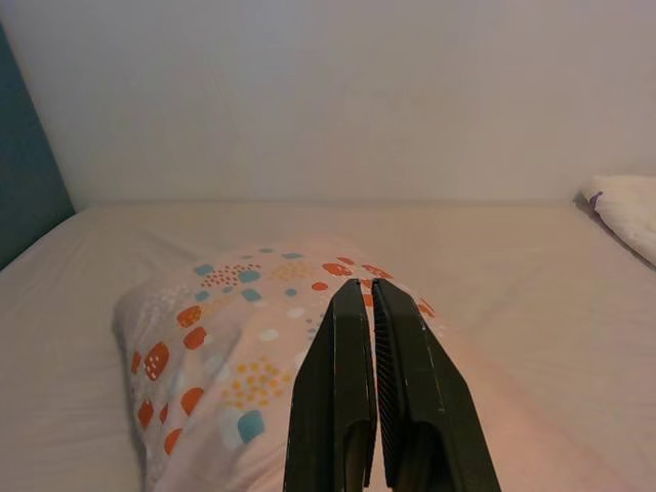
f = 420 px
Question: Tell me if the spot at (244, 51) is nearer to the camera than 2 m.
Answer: Yes

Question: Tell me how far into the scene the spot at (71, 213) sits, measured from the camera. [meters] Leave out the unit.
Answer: 0.970

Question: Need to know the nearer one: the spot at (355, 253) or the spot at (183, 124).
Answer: spot at (355, 253)

